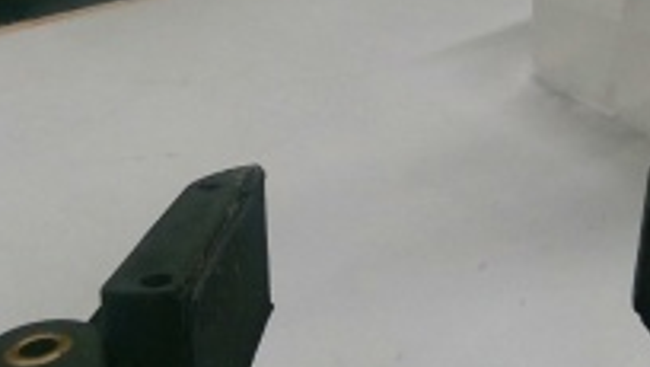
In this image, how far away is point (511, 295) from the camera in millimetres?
248

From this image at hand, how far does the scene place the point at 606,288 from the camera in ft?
0.813

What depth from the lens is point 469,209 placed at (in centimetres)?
28.8

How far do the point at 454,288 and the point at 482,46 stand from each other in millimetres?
205

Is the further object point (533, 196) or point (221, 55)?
point (221, 55)

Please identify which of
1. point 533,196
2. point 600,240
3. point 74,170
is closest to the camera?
point 600,240

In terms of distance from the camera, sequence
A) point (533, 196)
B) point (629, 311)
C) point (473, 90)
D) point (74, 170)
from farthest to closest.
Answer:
1. point (473, 90)
2. point (74, 170)
3. point (533, 196)
4. point (629, 311)

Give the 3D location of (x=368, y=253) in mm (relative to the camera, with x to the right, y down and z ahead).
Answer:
(17, 27, 269)

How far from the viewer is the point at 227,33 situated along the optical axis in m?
0.433

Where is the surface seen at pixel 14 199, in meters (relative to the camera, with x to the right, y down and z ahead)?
(-0.130, 0.007, 0.305)

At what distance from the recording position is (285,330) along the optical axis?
0.787 ft

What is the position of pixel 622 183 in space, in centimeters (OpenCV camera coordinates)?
(13.4, 0.0, 29.9)

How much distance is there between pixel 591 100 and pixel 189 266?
315 millimetres

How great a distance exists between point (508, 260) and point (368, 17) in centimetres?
23.4

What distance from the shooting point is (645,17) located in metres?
0.342

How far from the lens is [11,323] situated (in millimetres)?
249

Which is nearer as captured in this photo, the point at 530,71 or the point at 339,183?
the point at 339,183

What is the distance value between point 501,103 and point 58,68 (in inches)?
9.65

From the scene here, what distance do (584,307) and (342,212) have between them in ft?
0.340

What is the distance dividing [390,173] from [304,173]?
39mm

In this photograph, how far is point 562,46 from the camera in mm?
347

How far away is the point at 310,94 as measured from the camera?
370 millimetres

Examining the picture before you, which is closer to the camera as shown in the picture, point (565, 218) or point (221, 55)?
point (565, 218)
